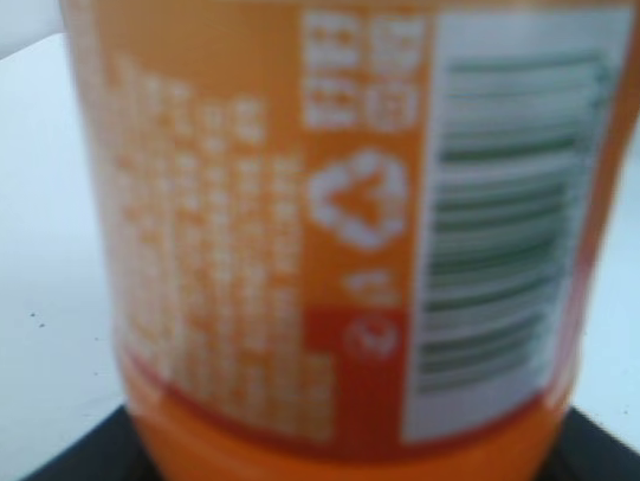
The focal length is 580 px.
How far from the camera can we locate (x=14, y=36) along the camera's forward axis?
574mm

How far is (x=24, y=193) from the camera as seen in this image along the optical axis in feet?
1.089

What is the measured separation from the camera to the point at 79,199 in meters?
0.324

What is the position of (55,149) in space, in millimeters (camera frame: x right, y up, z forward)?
(-172, 59, 379)

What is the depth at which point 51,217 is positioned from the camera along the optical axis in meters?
0.310

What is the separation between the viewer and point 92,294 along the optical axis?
0.255 metres

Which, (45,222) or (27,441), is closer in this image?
(27,441)

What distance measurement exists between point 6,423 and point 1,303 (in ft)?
0.224

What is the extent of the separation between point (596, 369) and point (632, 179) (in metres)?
0.164

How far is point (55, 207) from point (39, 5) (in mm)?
392

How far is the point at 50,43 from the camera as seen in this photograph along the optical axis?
585mm

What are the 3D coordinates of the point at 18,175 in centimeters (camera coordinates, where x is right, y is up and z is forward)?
(-18.0, 3.9, 35.0)

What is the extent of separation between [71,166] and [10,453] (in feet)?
0.686

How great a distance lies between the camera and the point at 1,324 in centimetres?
24.2

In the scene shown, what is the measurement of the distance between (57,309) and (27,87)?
0.308 metres

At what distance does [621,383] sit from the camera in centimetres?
21.4

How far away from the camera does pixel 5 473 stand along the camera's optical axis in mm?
185

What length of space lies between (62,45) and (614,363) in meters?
0.564

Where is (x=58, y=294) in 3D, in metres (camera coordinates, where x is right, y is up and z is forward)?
(-0.113, -0.023, 0.256)

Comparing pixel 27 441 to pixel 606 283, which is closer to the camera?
pixel 27 441
